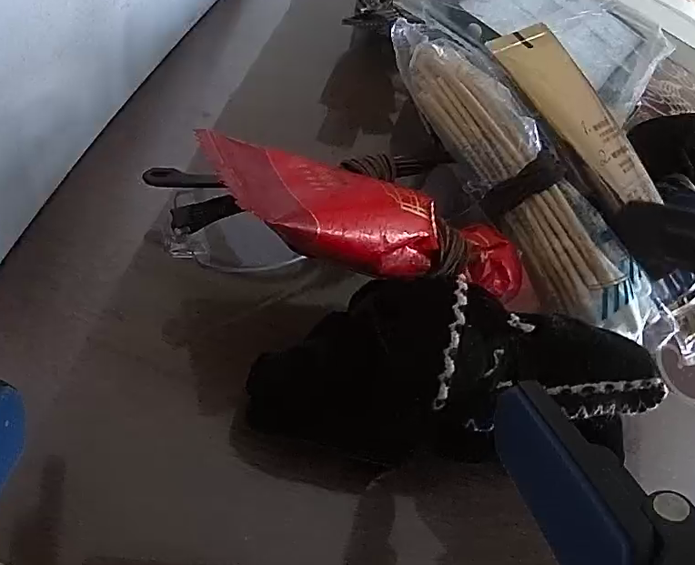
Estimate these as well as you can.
Does the point at (685,366) sit beyond the 0.09m mark from the camera? Answer yes or no.
=> yes
Tell me if the point at (103,2) is beyond 0.3m from the camera. Answer yes or no.
=> no
Need depth of the point at (301,142) from the camera.
=> 0.214m
Depth estimate for the point at (424,97), please.
=> 0.196m
So is the point at (107,527) further from the camera than 0.05m, would you say? Answer yes or no.
=> yes
depth of the point at (266,485)
=> 0.141m
In the actual world, the point at (103,2) is how far from the point at (685,366)?
=> 0.259m
how far the point at (266,485) from the point at (107,527)
=> 0.043m
